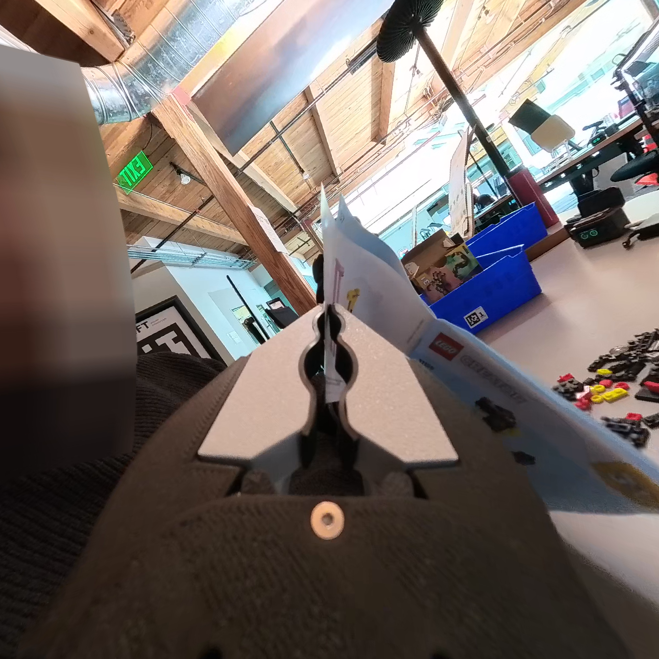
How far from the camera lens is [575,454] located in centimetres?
13.5

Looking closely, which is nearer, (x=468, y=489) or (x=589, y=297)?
(x=468, y=489)

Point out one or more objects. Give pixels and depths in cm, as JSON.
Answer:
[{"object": "booklet", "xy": [360, 285], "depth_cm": 14.8}]

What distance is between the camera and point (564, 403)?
131mm

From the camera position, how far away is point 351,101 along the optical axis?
4.425 metres

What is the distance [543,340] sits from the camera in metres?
0.402

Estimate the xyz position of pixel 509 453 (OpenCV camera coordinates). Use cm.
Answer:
(4.2, 2.9, 6.5)

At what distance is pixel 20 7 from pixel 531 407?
3117 mm

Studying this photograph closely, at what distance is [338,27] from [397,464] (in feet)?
9.481

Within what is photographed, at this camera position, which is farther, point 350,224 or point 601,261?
point 601,261

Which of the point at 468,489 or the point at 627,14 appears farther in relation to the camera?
the point at 627,14

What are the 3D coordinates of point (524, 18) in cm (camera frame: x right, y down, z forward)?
(346.5, -553.5, 491.8)

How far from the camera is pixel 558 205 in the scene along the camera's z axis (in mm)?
3844

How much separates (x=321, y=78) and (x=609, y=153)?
10.629 ft

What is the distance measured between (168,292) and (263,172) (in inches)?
99.27

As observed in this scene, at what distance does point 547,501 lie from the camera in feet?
0.531

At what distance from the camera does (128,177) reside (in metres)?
2.441

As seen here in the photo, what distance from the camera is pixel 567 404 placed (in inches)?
5.15
